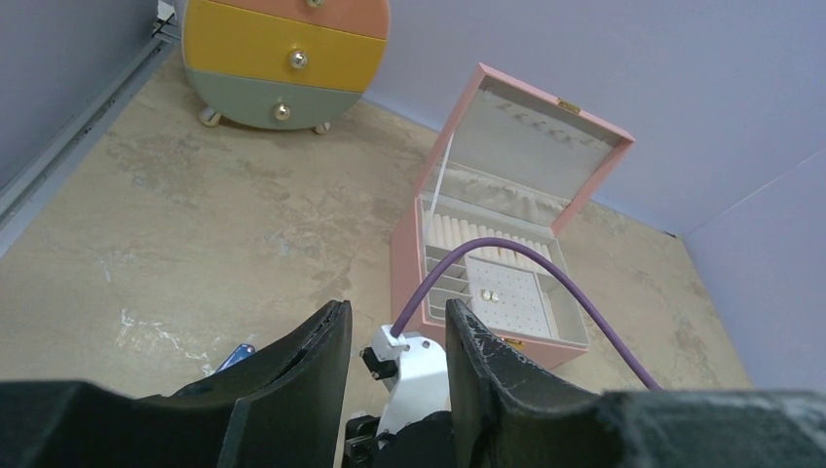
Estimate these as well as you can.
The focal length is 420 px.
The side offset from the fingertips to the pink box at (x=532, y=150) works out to 150 mm to the right.
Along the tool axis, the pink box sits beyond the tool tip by 353 mm.
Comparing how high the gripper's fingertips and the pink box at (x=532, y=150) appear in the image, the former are lower.
